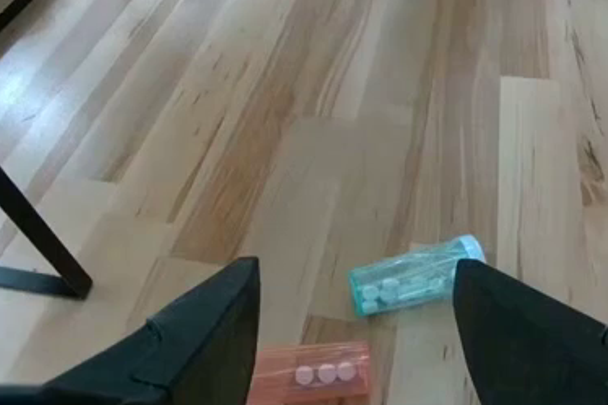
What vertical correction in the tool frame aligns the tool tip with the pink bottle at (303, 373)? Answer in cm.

9.6 cm down

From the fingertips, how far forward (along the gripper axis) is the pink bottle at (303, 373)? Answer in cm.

9.1 cm

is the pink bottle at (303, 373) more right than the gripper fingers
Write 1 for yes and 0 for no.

0

